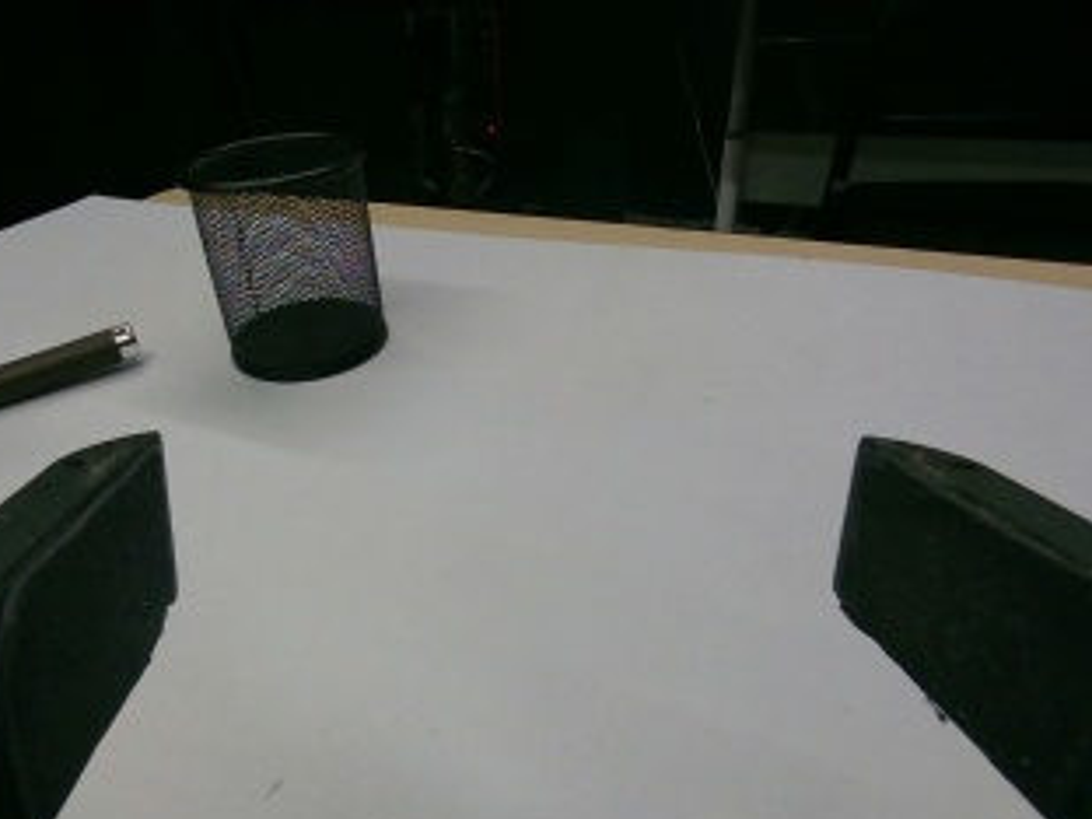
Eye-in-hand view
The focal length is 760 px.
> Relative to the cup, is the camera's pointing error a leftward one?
No
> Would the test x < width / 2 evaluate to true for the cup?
Yes
